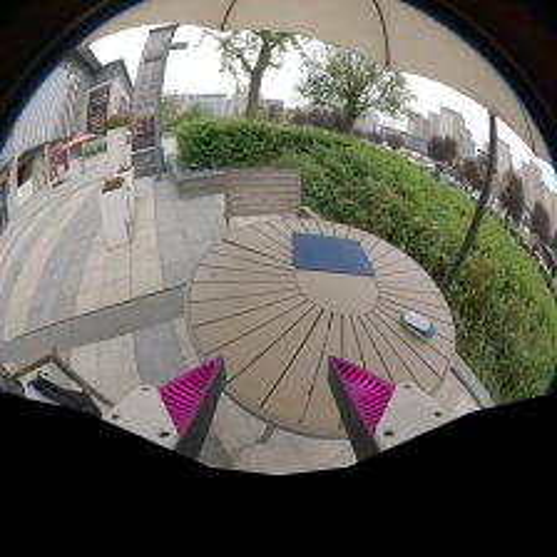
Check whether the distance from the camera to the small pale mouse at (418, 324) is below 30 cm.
No
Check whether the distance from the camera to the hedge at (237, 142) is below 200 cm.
No
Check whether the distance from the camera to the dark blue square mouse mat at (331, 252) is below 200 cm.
Yes
